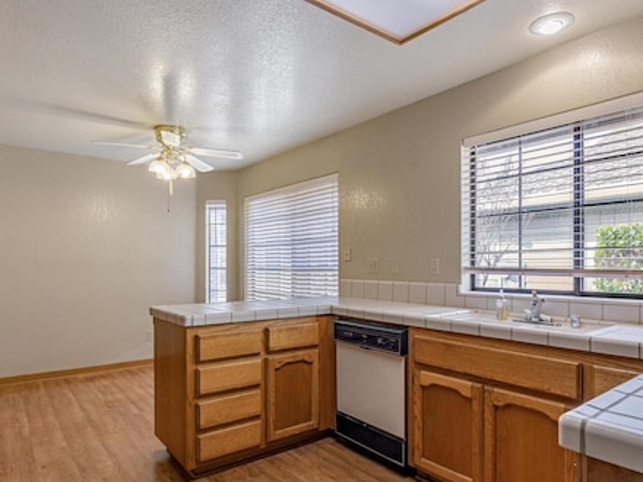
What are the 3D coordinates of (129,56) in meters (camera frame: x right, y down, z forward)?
(-1.07, -1.03, 2.42)

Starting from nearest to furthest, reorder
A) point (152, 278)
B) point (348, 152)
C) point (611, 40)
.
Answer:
point (611, 40) → point (348, 152) → point (152, 278)

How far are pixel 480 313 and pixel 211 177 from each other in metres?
3.87

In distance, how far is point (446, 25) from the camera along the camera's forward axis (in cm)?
216

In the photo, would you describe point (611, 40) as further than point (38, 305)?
No

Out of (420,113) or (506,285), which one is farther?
(420,113)

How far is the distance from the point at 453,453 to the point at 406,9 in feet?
6.66

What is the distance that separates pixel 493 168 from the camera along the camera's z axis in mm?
2713

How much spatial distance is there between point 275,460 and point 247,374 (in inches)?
23.3

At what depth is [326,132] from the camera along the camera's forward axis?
388cm

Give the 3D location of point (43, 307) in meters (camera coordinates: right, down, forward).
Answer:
(-2.89, 0.70, 4.33)

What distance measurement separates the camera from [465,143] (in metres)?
2.81

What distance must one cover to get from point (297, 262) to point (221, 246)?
4.68 ft

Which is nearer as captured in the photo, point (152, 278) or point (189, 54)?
point (189, 54)

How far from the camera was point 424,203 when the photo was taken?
304 centimetres

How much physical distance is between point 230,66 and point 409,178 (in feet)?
4.74

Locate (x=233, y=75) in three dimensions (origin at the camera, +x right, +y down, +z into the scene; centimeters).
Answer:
(-55, -102, 269)

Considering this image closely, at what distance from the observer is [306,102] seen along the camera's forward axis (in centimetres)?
316

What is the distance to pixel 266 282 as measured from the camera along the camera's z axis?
4.95m

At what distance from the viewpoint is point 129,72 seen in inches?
103

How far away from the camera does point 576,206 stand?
231 cm

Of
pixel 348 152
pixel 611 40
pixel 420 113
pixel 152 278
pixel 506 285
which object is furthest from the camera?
pixel 152 278

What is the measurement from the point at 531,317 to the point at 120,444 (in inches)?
107
